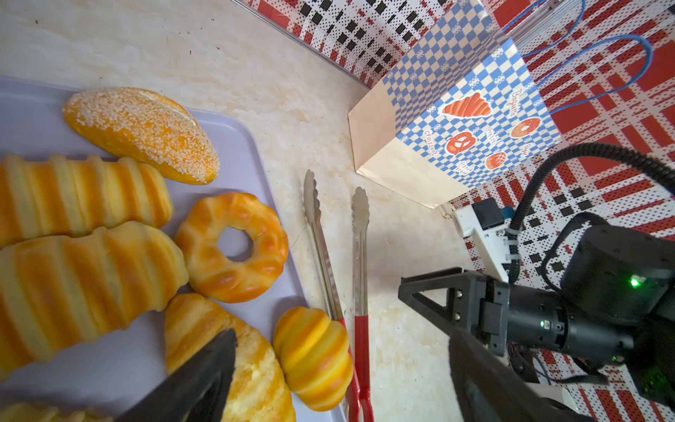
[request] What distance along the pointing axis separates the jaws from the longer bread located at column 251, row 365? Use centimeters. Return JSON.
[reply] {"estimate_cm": 4.8}
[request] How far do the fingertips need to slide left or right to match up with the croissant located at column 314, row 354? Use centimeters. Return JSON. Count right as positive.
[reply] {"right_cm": -2.3}
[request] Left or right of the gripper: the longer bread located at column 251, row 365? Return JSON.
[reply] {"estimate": "left"}
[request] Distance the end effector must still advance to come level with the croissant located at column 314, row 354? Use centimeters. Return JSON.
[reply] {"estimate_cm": 7.2}
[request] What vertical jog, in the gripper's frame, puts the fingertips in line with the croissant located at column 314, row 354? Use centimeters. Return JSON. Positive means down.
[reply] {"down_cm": 11.5}
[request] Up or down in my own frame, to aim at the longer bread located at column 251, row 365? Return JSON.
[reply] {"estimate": "down"}
